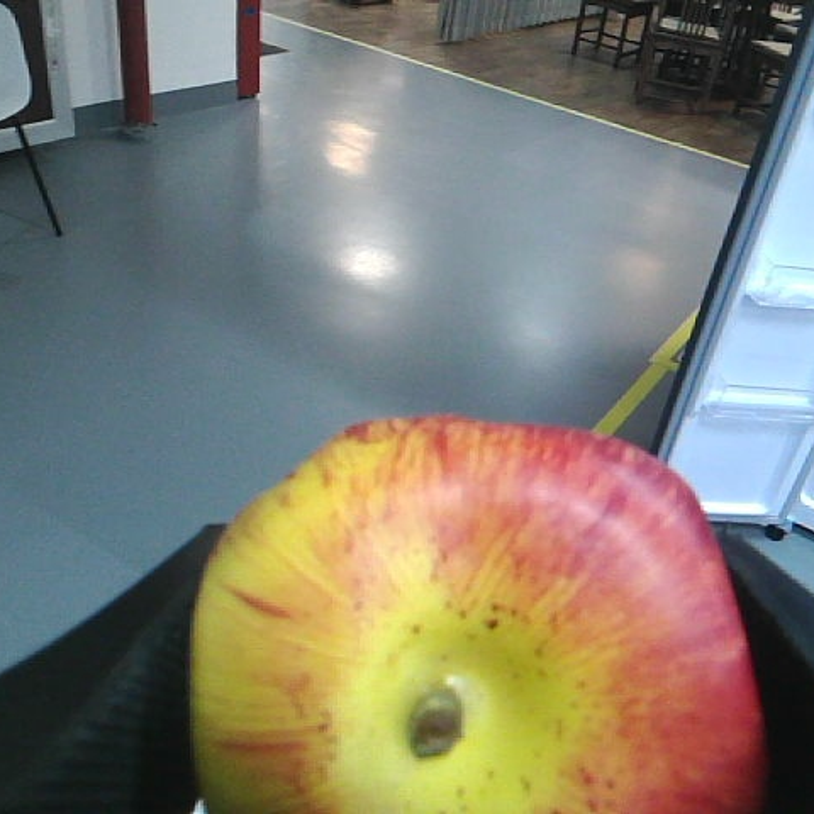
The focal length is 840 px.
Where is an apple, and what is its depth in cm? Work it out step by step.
Pixel: (473, 618)
Edges: (195, 614), (738, 614)
Apparent size = 738 - 195 = 543 px
Physical size ≈ 5.8 cm
Distance from the camera = focal length * physical size / apparent size = 840 * 5.8 / 543 = 9.0 cm
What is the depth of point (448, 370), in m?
2.487
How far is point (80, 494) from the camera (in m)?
1.853
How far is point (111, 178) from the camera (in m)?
3.269
